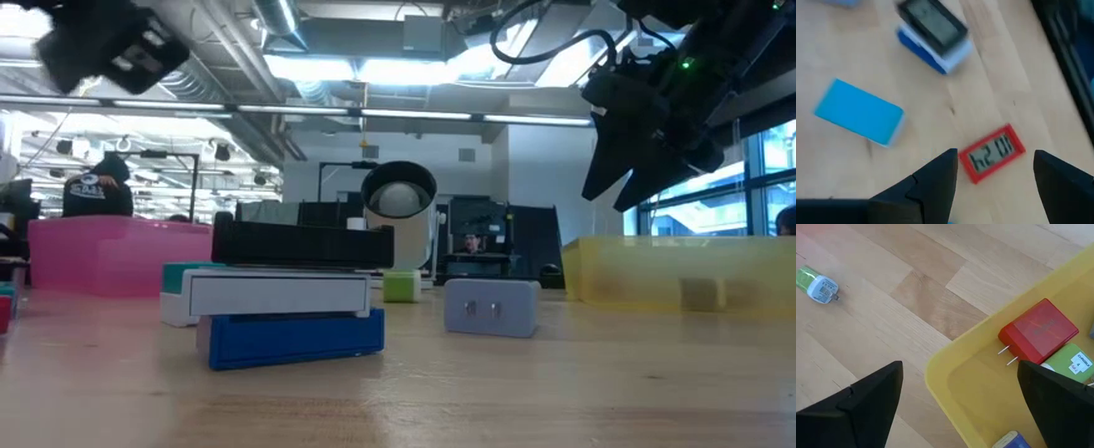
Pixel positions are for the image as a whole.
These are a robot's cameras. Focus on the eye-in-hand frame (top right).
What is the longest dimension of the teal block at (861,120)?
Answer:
2.6 inches
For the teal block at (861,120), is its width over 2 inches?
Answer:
no
